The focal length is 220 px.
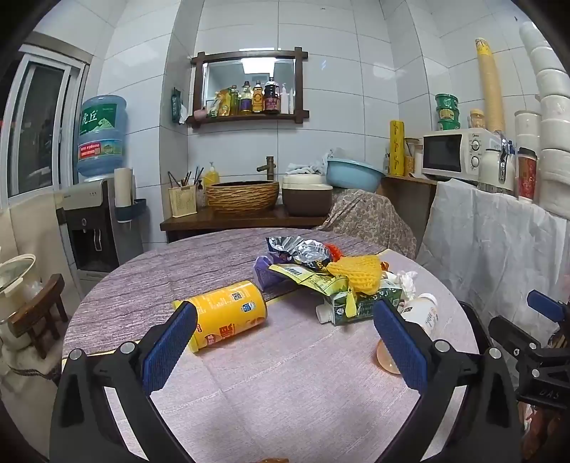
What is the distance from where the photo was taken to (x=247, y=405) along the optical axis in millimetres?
176

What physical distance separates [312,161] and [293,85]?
55.4 cm

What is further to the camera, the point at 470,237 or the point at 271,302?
the point at 470,237

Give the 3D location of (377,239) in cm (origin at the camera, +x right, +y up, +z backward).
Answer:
(45.6, -0.3, -102.9)

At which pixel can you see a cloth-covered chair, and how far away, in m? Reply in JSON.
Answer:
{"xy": [371, 217], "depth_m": 1.005}

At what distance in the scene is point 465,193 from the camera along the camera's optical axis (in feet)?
2.099

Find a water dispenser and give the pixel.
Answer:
[96, 221]

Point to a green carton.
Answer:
[359,308]

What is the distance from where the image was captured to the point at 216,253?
562 millimetres

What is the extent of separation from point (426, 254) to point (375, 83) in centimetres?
125.1

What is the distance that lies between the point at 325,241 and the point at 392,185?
107.0 cm

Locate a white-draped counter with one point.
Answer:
(499, 231)

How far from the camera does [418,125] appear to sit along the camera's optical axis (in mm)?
1094

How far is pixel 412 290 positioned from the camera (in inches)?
12.67

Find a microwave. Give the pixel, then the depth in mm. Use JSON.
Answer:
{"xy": [459, 157], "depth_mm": 719}

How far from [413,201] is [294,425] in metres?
1.448

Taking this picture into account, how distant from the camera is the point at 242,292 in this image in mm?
278

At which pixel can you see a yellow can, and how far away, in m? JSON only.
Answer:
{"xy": [227, 315], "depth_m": 0.251}

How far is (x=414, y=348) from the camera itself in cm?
6.4

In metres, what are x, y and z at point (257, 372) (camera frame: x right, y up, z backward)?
(-0.034, -0.158, -0.224)

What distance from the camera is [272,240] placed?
40.3 centimetres

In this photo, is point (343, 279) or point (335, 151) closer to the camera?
point (343, 279)
